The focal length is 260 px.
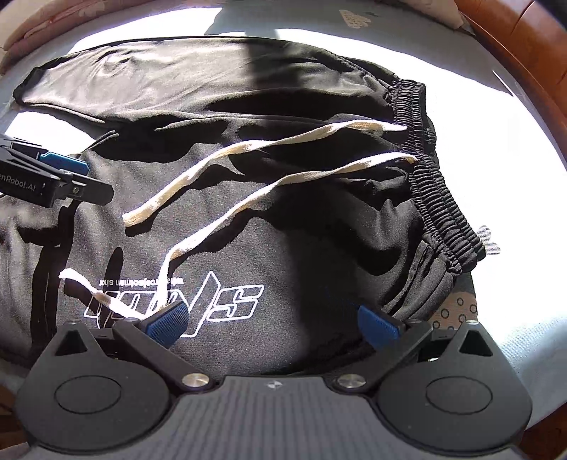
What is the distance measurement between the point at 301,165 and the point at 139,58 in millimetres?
374

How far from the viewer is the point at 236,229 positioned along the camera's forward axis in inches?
8.11

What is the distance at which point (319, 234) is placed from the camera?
0.673 ft

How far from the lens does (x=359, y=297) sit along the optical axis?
0.19m

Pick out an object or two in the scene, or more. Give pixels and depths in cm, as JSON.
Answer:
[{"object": "white logo", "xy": [198, 301], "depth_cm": 18.6}, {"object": "elastic waistband", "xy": [436, 198], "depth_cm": 20.1}]

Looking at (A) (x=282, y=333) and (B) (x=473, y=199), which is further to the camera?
(B) (x=473, y=199)

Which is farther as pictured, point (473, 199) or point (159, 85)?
point (159, 85)

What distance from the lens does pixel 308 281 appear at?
7.55 inches

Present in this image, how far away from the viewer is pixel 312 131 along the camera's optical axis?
214 mm

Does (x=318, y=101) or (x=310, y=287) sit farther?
(x=318, y=101)

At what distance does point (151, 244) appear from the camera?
20.1cm

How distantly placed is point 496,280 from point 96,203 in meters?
0.38

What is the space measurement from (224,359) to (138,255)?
0.352 ft

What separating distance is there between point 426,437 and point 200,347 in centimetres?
16.6

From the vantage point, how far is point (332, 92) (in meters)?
0.25

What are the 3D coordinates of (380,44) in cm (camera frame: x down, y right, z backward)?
(-36.3, 19.2, -35.7)

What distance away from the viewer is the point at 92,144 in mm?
237

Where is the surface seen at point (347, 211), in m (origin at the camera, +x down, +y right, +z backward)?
(-0.025, 0.057, -0.205)
